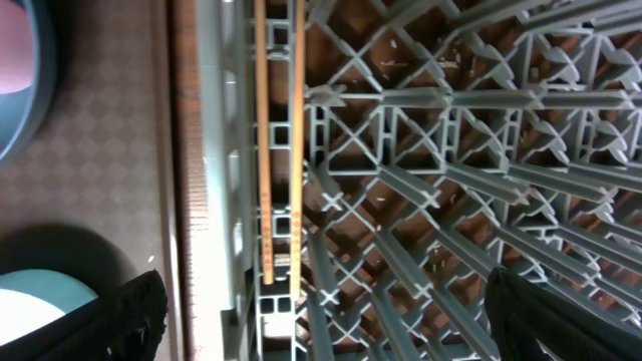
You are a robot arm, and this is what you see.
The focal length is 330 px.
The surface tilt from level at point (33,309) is 3 degrees.
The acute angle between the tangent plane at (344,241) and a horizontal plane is 1 degree.
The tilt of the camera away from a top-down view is 15 degrees.
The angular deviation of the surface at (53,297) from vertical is 14 degrees.
